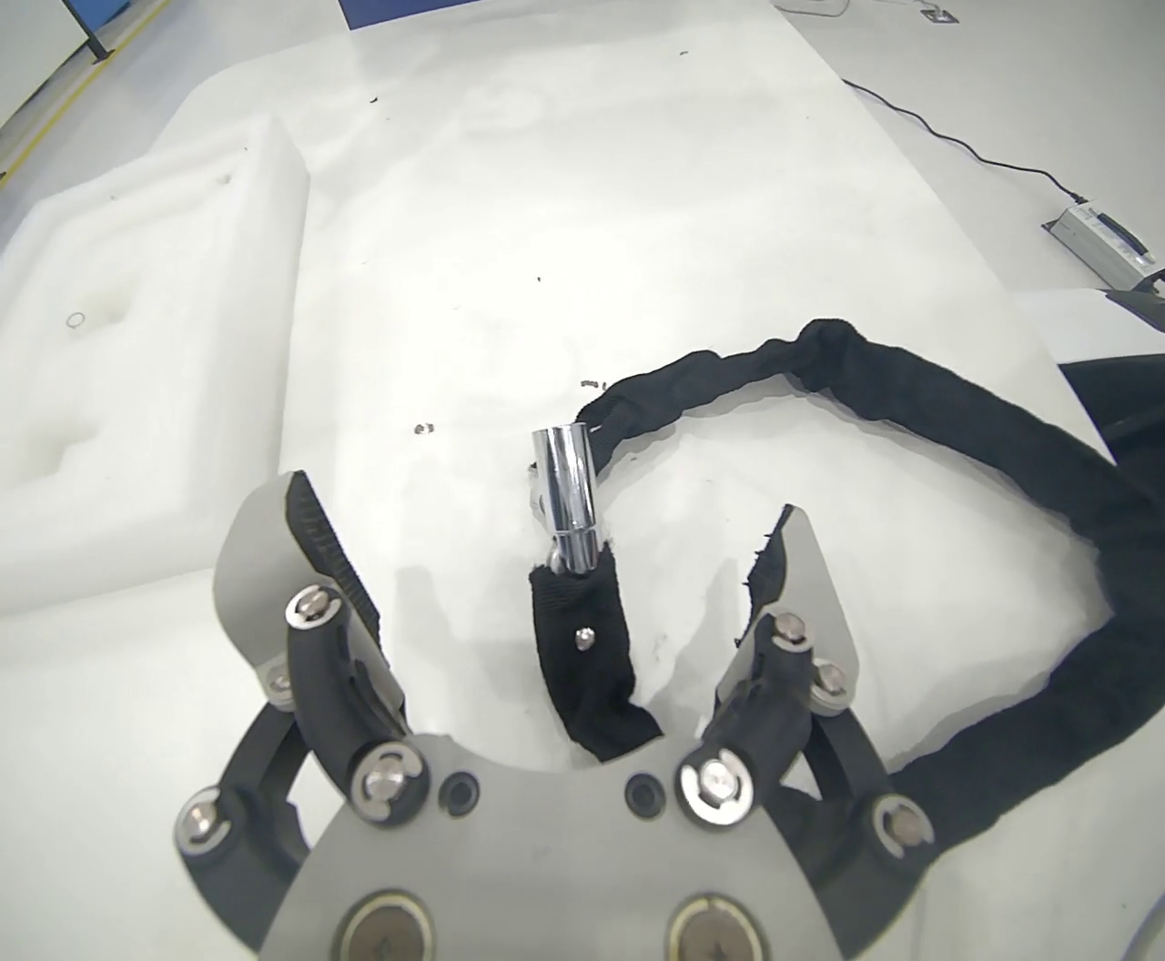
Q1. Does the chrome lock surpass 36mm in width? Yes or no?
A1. no

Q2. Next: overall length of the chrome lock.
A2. 47mm

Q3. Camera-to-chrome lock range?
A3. 134mm

